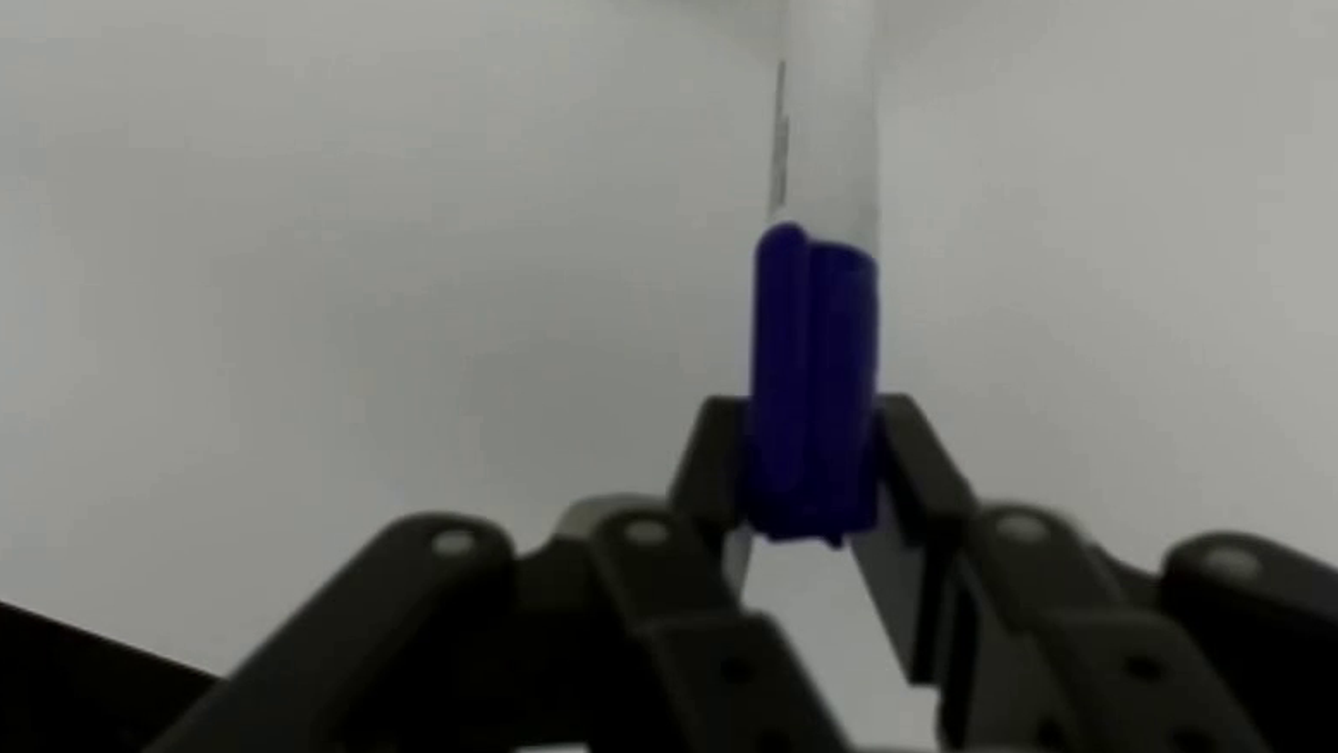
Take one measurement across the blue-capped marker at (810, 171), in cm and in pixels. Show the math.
Physical size ≈ 1.4 cm
Endpoints: (770, 171), (875, 172)
Apparent size = √((875 − 770)² + (172 − 171)²) = 105 px
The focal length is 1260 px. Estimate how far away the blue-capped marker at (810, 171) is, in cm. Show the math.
Distance = focal length × physical size / apparent size = 1260 × 1.4 / 105 = 16.8 cm
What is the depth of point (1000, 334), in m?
0.377
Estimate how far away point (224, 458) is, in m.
0.420
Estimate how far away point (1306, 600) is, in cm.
11.4
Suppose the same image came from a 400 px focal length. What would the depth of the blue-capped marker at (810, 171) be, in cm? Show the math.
Distance = focal length × physical size / apparent size = 400 × 1.4 / 105 = 5.3 cm
